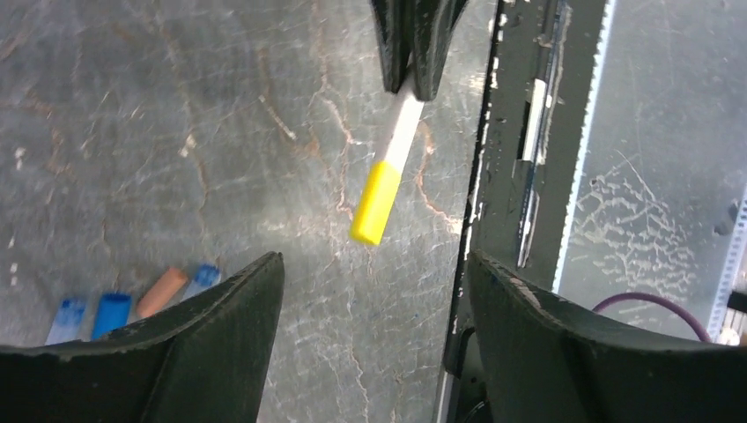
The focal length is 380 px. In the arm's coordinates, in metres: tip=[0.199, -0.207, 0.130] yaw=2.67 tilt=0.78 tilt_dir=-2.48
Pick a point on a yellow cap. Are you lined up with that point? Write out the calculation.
Yellow cap: pixel (375, 203)
Spot straight below the gripper: (306, 208)
Gap right in the image ≈ -0.002 m
Gap up in the image ≈ 0.024 m
Image right, in the arm's axes = (cos(yaw), sin(yaw)) = (cos(2.67), sin(2.67)) = (-0.891, 0.454)
Image up, in the arm's axes = (-sin(yaw), cos(yaw)) = (-0.454, -0.891)
Move = gap right × image right + gap up × image up = -0.002 × (-0.891, 0.454) + 0.024 × (-0.454, -0.891) = (-0.009, -0.022) m
Goal = tip + move = (0.199, -0.207) + (-0.009, -0.022) = (0.190, -0.229) m
Distance to move = √((-0.009)² + (-0.022)²) = 0.024 m
Lined up (within 0.02 m)? 0.024 ≥ 0.02, so no
